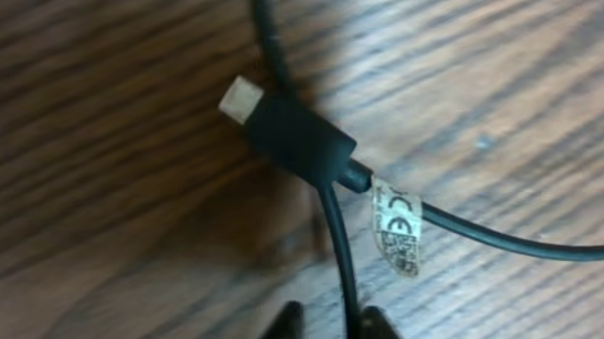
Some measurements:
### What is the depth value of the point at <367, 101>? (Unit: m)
0.097 m

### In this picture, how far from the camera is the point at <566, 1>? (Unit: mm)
93 mm

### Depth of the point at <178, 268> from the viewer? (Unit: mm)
105 mm

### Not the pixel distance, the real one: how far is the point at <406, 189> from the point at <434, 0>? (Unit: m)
0.045 m

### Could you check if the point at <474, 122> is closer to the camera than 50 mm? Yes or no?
no

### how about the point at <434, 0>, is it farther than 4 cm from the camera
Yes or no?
yes

